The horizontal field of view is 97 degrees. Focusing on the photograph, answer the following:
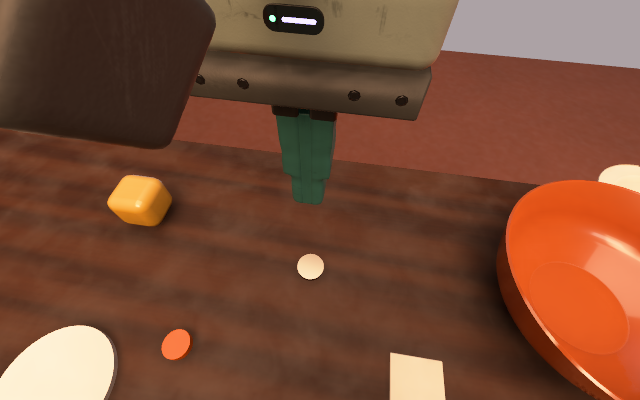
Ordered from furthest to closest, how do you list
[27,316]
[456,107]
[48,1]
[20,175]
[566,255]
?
[456,107] → [20,175] → [566,255] → [27,316] → [48,1]

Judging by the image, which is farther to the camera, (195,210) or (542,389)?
(195,210)

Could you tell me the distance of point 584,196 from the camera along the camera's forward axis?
12.20 inches

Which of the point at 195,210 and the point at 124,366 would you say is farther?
the point at 195,210

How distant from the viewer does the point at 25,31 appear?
0.024m

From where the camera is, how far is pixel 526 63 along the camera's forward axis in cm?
203.2

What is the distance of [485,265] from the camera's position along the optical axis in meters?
0.330

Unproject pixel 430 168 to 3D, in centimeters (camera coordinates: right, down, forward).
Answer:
(56.6, -16.1, 144.9)

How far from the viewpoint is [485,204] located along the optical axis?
0.379 m

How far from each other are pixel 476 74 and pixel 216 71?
2.295 meters

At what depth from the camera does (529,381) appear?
26.5 centimetres

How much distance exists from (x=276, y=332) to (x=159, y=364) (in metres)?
0.112

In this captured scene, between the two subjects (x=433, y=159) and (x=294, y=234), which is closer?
(x=294, y=234)

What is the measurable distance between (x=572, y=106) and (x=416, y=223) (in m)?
2.104

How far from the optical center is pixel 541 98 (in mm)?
1800

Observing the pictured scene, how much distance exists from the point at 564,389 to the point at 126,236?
48.6cm

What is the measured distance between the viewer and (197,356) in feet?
0.893

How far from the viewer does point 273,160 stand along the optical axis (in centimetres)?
41.7

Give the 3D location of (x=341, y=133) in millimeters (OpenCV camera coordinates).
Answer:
(120, -373, 1585)

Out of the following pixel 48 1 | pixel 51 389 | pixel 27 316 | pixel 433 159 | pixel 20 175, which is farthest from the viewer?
pixel 433 159

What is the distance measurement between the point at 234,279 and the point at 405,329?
19.0 centimetres

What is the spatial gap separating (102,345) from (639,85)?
3005 mm

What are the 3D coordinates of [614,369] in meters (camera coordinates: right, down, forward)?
(0.271, 0.156, 0.260)
